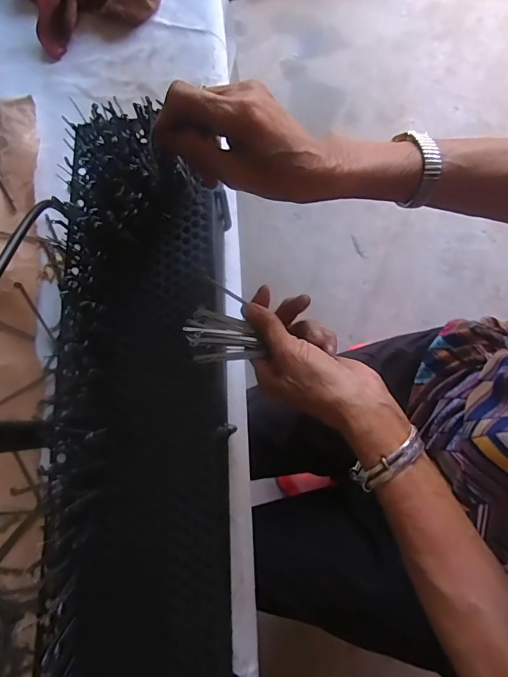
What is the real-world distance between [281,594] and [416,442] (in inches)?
12.03

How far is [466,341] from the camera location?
426 millimetres

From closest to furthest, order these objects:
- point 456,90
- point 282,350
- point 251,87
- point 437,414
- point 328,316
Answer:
point 251,87 → point 282,350 → point 437,414 → point 328,316 → point 456,90

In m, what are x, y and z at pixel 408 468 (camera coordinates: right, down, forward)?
(0.106, 0.088, 0.302)

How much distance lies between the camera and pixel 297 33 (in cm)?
131.3

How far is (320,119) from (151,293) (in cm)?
120.1

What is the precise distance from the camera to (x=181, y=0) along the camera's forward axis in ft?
1.84

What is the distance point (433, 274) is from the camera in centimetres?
114.8

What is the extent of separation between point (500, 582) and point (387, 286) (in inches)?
35.76

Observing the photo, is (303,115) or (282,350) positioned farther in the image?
(303,115)

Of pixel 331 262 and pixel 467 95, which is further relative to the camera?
pixel 467 95

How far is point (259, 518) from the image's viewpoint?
1.787 feet

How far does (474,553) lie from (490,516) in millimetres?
58

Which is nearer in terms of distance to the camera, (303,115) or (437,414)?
(437,414)

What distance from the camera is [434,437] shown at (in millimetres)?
399

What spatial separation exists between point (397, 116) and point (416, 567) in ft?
4.17

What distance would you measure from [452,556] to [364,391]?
0.12 metres

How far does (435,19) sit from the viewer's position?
1328 mm

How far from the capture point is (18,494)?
0.45 metres

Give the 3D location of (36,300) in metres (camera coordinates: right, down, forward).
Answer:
(-0.236, -0.043, 0.461)

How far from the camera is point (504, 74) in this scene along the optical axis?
1.33m

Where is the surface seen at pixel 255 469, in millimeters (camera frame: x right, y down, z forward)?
(1, 169, 572)

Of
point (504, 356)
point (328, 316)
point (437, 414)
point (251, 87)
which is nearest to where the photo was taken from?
point (251, 87)
